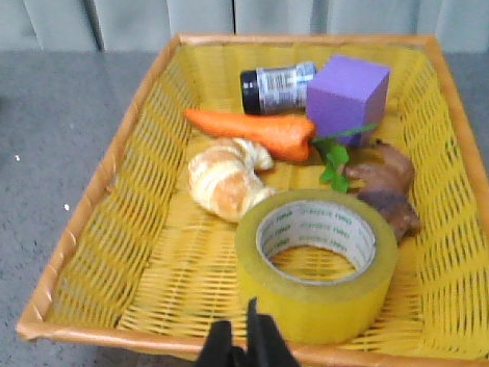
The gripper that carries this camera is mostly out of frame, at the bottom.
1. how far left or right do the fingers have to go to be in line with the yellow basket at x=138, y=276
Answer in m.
It's 0.078m left.
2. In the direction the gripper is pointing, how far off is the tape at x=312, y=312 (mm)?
179mm in the pointing direction.
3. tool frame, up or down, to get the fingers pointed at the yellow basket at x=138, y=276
It's down.
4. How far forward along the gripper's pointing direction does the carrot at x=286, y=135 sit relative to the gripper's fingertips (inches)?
Looks like 14.9in.
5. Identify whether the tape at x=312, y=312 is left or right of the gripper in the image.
Right, that's it.
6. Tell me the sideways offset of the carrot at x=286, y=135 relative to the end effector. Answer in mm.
Just about 43mm right.
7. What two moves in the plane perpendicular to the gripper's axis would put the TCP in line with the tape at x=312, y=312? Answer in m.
Move 0.044m right and 0.095m down.
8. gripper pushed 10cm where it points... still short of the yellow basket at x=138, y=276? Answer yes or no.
yes
